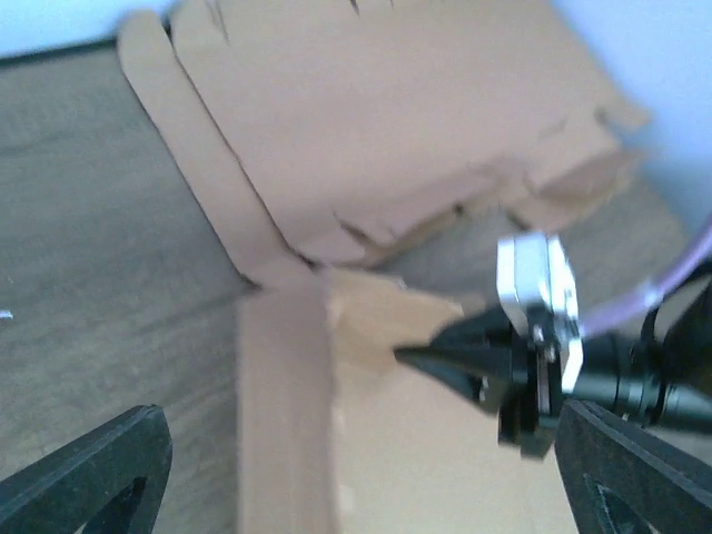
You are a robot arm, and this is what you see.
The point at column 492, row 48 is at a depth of 59.9 cm.
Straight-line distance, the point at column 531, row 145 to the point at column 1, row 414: 59.9 cm.
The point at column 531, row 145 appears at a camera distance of 55.3 cm.
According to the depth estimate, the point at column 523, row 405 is 25.9 cm from the camera.
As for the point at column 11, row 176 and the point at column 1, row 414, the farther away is the point at column 11, row 176.
